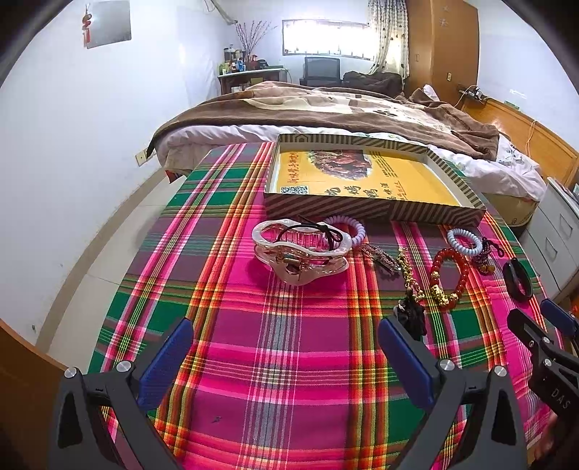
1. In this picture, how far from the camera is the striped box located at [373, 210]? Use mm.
246 millimetres
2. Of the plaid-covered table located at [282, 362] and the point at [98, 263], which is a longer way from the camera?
the point at [98, 263]
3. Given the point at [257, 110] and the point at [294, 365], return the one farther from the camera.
the point at [257, 110]
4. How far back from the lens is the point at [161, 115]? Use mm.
1264 millimetres
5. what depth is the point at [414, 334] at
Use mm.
149 millimetres
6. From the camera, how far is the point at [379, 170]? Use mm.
344 millimetres
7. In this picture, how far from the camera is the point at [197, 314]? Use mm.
180 millimetres
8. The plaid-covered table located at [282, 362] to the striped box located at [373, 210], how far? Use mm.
193 millimetres
